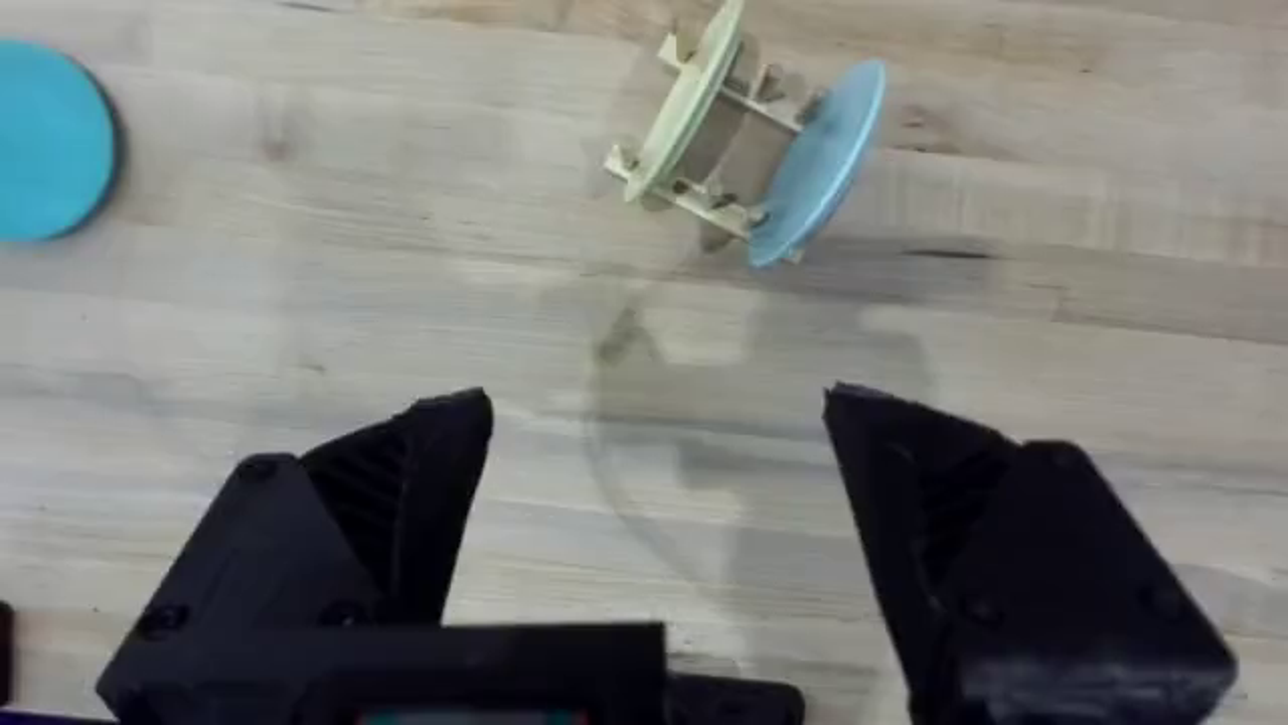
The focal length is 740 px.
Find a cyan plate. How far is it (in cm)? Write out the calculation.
Position in the image: (812, 182)
Edges: (767, 265), (876, 60)
Size in the image = √((876 - 767)² + (265 - 60)²) = 232 px
Physical size ≈ 10.8 cm
Distance from the camera = focal length · physical size / size in the image = 740 · 10.8 / 232 = 34.4 cm
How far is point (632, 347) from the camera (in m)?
0.446
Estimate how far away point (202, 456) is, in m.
0.451
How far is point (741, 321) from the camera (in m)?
0.444
